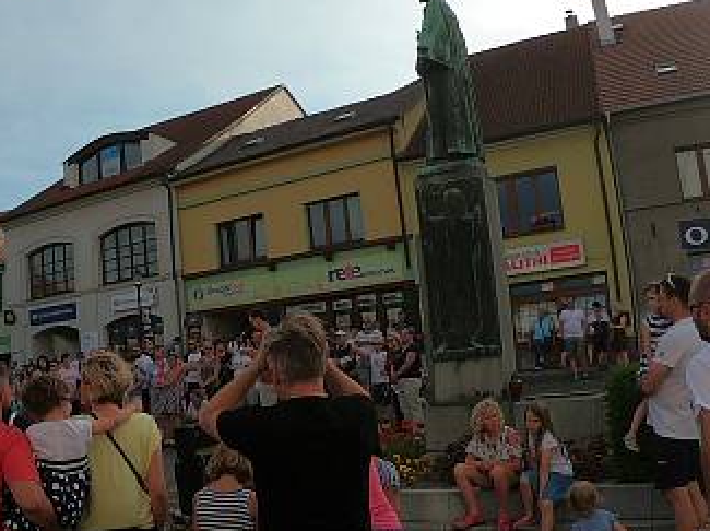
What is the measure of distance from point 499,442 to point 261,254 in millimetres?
25062

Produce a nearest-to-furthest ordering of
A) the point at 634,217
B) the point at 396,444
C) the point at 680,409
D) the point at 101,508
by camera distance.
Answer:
1. the point at 101,508
2. the point at 680,409
3. the point at 396,444
4. the point at 634,217

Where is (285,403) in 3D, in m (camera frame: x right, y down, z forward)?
(-0.28, 0.54, 3.54)

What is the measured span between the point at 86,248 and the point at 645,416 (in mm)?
31382

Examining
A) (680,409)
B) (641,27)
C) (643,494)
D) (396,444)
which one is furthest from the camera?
(641,27)

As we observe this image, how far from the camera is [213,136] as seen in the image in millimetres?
36344

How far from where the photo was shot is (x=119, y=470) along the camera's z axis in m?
4.55

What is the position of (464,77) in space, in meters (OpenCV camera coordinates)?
(1.20, -2.20, 11.53)

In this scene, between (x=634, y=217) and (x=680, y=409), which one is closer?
(x=680, y=409)

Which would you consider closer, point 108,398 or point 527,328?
point 108,398

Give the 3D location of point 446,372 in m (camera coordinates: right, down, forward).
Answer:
(0.97, 1.23, 10.60)

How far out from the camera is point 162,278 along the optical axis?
34.1 metres

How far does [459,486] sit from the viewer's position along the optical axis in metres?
8.05

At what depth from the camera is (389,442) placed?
10378 mm

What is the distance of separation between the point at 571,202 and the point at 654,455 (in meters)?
22.7

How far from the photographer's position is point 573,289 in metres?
28.9

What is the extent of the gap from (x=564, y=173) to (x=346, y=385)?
26213mm

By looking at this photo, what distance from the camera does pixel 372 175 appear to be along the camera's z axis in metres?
30.9

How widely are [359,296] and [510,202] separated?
5510 millimetres

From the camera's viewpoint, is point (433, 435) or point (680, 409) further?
point (433, 435)

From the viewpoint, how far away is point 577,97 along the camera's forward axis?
30570 millimetres

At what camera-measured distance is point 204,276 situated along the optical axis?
110ft

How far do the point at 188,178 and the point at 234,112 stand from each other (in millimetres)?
5683
